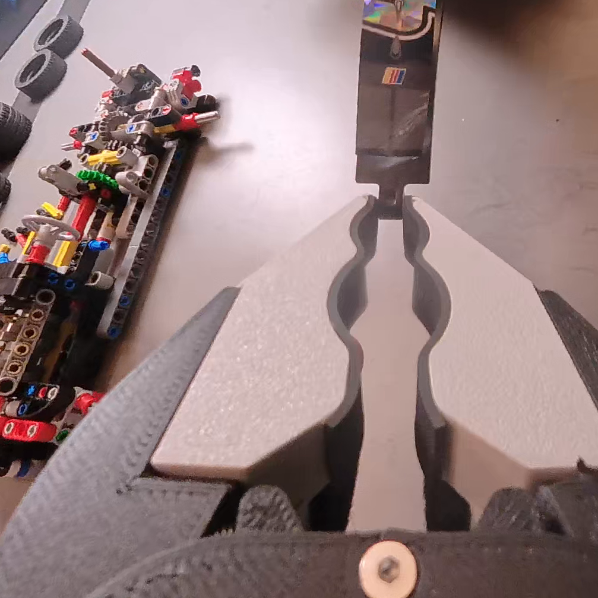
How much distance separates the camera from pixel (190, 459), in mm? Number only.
72

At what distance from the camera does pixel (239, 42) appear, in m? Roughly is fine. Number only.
0.31

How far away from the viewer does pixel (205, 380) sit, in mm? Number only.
83

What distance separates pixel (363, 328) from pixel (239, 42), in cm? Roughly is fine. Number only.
23

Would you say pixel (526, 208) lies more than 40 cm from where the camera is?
no

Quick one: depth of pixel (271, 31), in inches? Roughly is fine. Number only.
12

